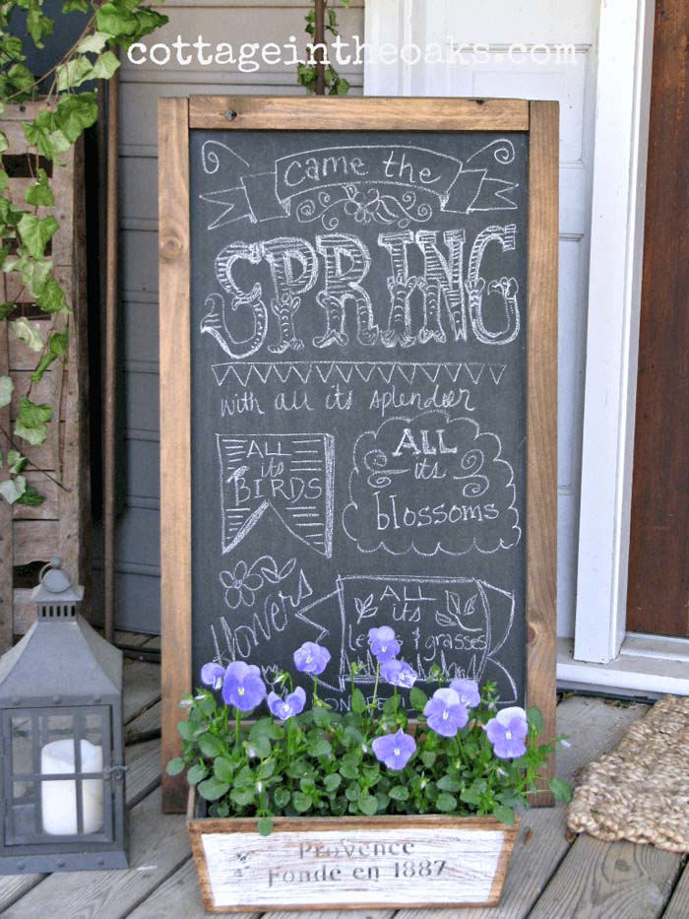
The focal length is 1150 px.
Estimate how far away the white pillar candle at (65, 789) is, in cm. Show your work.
Endpoints: (71, 738), (70, 836)
Physical size ≈ 17.5 cm
Apparent size = √((71 - 70)² + (836 - 738)²) = 98 px
Depth = focal length × physical size / apparent size = 1150 × 17.5 / 98 = 205.4 cm
